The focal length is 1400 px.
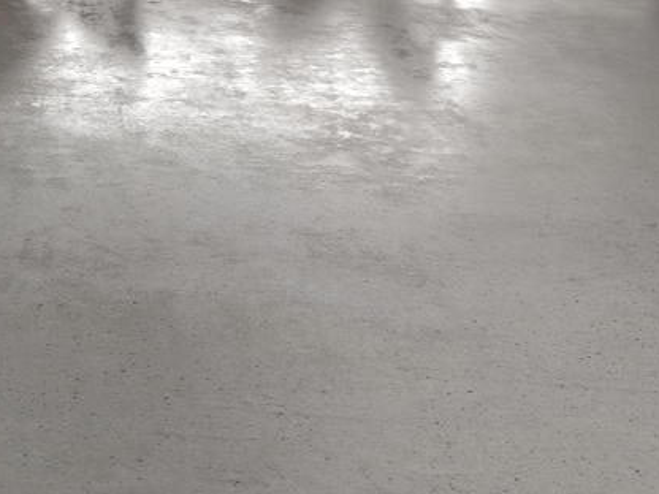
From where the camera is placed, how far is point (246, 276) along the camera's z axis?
2.64 metres

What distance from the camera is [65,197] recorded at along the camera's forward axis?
2887mm

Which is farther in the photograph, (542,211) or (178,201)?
(542,211)

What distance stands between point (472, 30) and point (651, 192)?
1397 mm

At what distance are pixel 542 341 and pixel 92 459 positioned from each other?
879 mm

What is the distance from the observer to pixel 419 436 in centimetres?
219

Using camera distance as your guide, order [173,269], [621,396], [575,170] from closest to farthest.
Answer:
[621,396] → [173,269] → [575,170]

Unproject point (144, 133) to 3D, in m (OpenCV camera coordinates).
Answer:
(-0.43, -0.26, 3.28)

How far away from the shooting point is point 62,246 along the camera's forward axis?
2669 millimetres

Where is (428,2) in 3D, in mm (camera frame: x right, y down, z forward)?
(346, -857, 4854)

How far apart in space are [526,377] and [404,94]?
156cm

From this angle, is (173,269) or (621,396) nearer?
(621,396)

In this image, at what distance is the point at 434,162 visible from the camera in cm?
334

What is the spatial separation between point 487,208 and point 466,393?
33.5 inches

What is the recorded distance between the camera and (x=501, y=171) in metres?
3.33

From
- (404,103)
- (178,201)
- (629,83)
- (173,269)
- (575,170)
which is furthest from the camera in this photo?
(629,83)

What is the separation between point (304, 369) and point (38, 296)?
49cm

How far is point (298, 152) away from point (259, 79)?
55 cm

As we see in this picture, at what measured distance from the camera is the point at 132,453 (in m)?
2.06

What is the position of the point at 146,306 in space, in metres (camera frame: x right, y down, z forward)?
(-0.32, 0.10, 2.48)

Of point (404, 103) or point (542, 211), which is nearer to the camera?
point (542, 211)

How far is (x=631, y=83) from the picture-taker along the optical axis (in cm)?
420

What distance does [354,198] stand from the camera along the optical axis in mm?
3060
